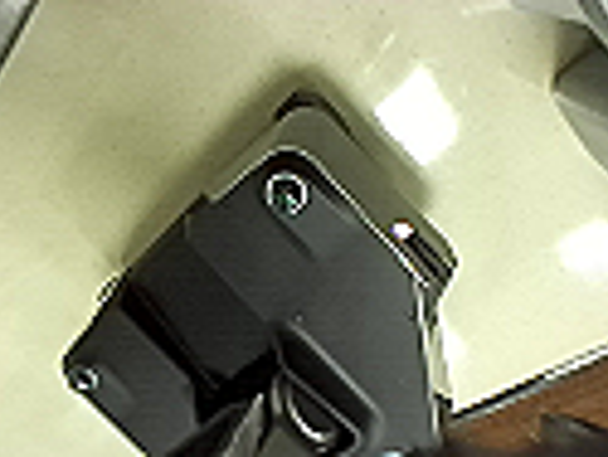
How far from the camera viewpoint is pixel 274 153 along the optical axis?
1.800 ft

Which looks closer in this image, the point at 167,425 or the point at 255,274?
the point at 255,274

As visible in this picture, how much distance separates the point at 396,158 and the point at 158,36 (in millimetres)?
476

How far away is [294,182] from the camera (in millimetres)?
542

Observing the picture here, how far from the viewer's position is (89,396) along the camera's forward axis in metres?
0.837

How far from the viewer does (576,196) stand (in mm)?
764

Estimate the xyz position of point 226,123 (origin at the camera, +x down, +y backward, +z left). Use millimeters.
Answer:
(-197, -838, 145)

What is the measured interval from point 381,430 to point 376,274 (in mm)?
256

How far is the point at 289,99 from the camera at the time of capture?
72.0 cm

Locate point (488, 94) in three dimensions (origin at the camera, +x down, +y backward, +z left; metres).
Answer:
(-0.224, -0.718, -0.309)

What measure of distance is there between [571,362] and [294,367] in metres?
0.673

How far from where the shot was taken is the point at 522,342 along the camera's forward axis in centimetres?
92.2

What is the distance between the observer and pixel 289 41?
0.749 meters

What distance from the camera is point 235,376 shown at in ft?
2.462

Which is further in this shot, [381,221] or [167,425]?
[167,425]

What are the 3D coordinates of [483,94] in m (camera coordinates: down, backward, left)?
(-0.225, -0.720, -0.302)

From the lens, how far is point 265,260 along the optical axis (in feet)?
1.998

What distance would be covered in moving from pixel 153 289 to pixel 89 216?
0.355m

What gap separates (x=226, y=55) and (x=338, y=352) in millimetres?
540

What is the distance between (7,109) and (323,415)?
0.855 meters

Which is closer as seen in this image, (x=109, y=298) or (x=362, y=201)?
(x=362, y=201)
